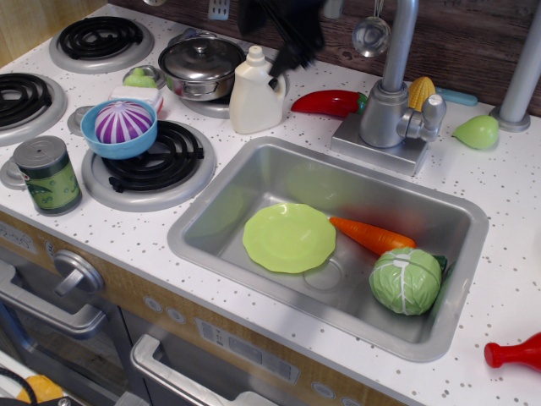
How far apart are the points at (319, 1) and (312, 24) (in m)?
0.02
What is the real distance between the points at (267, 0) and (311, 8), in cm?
4.0
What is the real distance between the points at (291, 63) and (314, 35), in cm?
3.3
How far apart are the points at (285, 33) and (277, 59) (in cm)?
2.3
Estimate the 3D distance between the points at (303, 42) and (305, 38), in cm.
1.2
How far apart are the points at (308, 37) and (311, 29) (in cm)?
0.9
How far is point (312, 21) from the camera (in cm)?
41.0
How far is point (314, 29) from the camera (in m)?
0.41
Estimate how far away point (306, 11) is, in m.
0.41
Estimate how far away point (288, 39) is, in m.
0.43
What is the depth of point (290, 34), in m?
0.42
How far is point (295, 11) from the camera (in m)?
0.41
